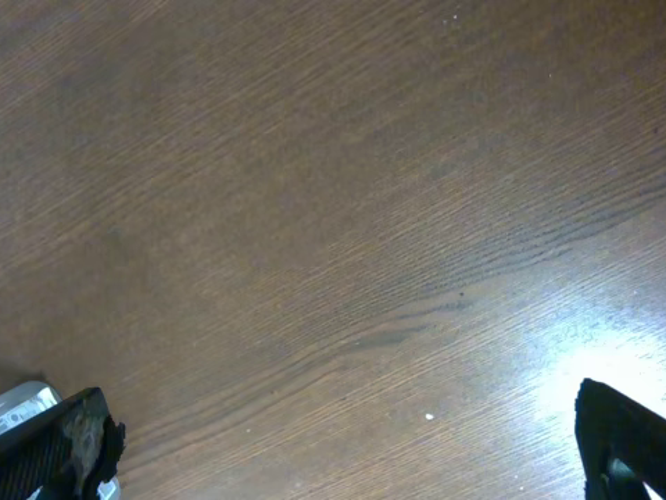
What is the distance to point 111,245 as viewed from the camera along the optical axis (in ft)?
1.03

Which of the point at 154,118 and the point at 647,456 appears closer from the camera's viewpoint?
the point at 647,456

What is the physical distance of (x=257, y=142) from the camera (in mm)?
302

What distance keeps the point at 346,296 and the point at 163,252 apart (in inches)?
5.20

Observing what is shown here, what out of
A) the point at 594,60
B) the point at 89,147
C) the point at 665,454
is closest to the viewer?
the point at 665,454

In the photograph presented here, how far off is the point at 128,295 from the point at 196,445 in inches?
4.79

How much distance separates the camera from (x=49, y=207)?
31.4cm

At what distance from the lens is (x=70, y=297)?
32.1 cm

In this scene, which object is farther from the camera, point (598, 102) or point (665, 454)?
point (598, 102)

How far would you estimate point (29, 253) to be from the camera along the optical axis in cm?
31.8

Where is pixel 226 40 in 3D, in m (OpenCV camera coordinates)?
(-0.070, -0.138, 0.295)

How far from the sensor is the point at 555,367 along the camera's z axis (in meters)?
0.31

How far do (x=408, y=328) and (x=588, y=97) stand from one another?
190 millimetres

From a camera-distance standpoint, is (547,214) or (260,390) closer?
(547,214)

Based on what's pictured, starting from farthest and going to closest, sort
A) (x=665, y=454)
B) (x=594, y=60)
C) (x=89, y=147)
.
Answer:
(x=89, y=147) > (x=594, y=60) > (x=665, y=454)

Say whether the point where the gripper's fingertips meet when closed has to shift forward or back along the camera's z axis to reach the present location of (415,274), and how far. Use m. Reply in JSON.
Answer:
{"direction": "forward", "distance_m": 0.214}

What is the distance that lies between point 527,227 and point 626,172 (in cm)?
7.1

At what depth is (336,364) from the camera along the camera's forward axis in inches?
12.54

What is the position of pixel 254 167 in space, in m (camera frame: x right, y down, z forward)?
(-0.053, -0.056, 0.304)

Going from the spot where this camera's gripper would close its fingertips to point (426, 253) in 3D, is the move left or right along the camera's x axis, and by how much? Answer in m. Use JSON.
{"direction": "right", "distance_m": 0.065}

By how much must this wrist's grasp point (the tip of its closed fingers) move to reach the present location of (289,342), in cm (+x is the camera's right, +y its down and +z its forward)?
(-2.9, 3.1, 22.3)

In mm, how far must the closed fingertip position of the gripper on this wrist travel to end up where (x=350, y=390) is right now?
235

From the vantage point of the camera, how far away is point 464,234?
0.996 feet

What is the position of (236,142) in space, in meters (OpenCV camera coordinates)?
(-0.065, -0.073, 0.303)

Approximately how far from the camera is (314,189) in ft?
1.00

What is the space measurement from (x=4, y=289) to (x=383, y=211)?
0.920 feet

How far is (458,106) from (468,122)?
0.01m
